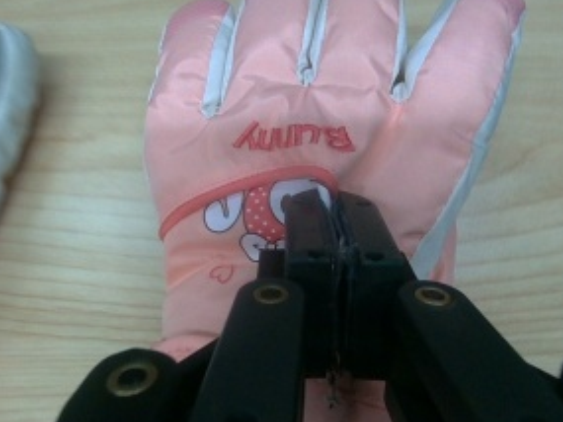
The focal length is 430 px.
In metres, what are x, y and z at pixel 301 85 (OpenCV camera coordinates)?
(0.006, -0.039, 0.135)

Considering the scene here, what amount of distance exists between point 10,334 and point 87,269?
0.034 meters

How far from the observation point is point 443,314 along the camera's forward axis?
6.8 cm

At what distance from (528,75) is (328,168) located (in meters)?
0.129

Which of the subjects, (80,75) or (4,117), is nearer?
(4,117)

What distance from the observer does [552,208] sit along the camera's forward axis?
0.550ft

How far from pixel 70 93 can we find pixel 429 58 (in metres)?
0.155

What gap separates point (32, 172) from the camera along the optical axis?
0.586ft

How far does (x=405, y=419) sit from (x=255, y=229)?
62mm

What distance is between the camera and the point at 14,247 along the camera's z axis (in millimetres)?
165

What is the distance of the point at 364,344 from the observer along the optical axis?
0.081m

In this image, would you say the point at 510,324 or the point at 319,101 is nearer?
the point at 319,101

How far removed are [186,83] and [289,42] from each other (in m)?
0.036

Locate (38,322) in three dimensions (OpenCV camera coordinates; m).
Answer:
(-0.088, 0.040, 0.154)

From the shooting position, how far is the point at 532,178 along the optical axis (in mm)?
173

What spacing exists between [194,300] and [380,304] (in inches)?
2.09

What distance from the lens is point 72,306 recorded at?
156mm

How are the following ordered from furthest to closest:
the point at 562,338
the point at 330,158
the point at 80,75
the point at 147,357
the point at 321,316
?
the point at 80,75, the point at 562,338, the point at 330,158, the point at 321,316, the point at 147,357

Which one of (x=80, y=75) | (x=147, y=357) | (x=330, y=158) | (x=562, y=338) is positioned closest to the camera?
(x=147, y=357)

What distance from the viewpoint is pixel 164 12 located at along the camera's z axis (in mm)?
213

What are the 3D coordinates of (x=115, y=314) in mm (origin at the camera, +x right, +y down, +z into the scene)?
(-60, 37, 154)

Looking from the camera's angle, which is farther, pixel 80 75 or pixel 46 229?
pixel 80 75

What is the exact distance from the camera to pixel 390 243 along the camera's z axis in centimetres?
8.5
